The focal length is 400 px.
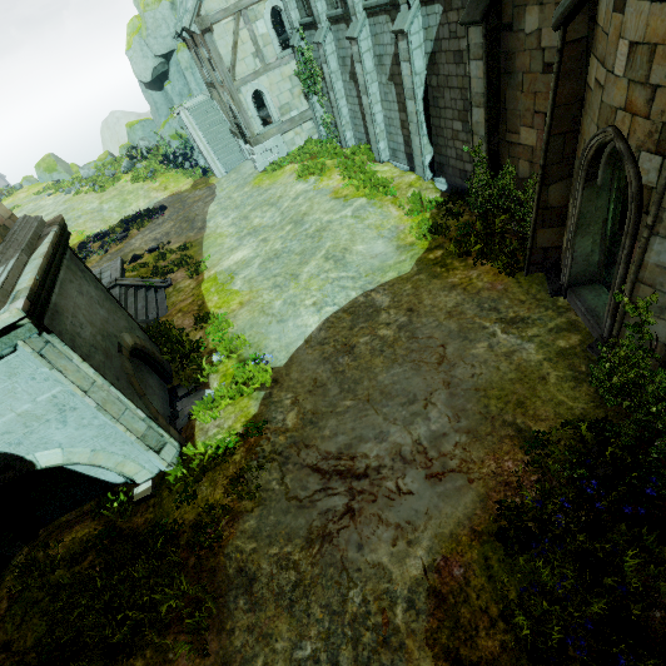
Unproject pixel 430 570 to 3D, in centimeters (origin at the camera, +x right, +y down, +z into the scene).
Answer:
(159, 390, 636)

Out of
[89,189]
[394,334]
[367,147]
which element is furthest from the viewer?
[89,189]

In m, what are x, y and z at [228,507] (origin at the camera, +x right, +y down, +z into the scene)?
(-2.11, 3.54, 7.90)

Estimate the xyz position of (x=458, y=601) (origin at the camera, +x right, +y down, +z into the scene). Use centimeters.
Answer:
(193, 412, 591)

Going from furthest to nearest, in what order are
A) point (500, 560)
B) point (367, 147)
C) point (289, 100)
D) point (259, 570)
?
point (289, 100) > point (367, 147) > point (259, 570) > point (500, 560)

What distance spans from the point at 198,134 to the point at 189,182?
10.6 feet

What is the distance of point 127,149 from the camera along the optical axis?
39783 mm

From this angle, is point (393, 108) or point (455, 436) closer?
point (455, 436)

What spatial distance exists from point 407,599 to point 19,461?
784cm

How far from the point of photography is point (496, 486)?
22.9ft

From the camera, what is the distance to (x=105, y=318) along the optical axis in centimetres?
1003

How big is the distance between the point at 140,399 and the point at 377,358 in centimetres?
578

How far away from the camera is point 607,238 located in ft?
28.4

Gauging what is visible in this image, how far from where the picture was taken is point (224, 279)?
1562cm

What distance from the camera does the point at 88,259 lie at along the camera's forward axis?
82.0 feet

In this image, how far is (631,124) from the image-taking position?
6.24 meters

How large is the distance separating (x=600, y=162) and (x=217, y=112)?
28086mm

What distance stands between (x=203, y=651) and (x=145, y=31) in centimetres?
4000

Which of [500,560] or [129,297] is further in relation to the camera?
[129,297]

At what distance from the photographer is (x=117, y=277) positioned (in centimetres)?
1772

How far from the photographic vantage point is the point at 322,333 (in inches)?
455

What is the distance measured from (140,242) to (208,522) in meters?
20.3
